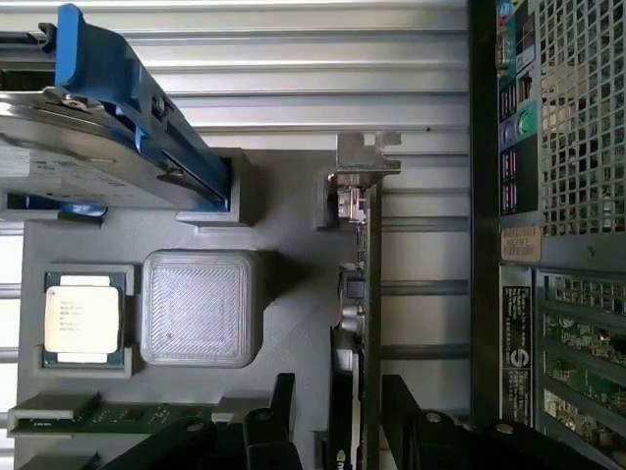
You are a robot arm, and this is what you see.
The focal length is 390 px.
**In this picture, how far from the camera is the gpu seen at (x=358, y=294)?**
0.159 meters, roughly.

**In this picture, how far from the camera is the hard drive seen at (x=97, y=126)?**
0.100 meters, roughly.

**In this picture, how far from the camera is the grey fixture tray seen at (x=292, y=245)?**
0.235 meters, roughly.

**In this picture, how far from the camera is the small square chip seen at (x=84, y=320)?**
0.217 meters, roughly.

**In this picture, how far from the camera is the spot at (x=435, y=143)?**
0.244 meters, roughly.

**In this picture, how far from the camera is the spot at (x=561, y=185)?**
0.168 meters, roughly.

